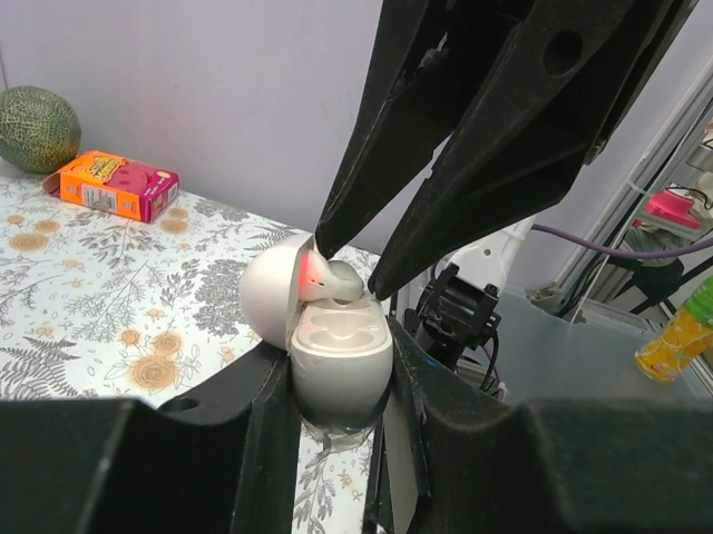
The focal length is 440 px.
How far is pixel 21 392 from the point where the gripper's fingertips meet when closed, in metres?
0.38

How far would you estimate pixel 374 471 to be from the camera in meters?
0.42

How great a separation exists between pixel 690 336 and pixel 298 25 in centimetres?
73.7

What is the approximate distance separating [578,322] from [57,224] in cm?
83.9

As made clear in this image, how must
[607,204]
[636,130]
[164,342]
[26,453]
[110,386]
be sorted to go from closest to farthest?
1. [26,453]
2. [110,386]
3. [164,342]
4. [636,130]
5. [607,204]

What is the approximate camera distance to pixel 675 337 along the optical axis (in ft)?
2.14

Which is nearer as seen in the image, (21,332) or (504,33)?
(504,33)

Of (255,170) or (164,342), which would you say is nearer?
(164,342)

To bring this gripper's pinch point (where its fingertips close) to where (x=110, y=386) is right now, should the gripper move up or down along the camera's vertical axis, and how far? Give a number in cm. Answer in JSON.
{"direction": "down", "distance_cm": 9.3}

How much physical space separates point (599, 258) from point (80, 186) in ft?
2.65

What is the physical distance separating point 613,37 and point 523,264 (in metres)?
0.72

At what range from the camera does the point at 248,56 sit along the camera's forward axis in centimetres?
66.2

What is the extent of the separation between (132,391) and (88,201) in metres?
0.35

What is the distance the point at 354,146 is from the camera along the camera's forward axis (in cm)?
13.2

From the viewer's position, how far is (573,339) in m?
0.72

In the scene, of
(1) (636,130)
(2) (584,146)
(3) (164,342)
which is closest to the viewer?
(2) (584,146)

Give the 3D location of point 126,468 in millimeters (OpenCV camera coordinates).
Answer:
(-18, 16, 36)

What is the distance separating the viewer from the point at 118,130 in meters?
0.76

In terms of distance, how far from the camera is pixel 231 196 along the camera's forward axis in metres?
0.79

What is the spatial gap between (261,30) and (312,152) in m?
0.19

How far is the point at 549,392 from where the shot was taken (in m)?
0.59

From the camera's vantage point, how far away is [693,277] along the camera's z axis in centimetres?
166.2

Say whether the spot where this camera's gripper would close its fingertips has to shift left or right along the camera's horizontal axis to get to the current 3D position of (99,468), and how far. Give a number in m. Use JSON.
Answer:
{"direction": "left", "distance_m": 0.017}

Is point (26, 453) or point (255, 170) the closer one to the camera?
point (26, 453)

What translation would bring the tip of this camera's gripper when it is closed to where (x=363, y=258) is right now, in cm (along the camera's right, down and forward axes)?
(2.8, -3.9, 58.7)

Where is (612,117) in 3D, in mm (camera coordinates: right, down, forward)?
(86, -50, 140)

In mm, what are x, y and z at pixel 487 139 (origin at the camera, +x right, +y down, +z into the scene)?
(35, -33, 110)
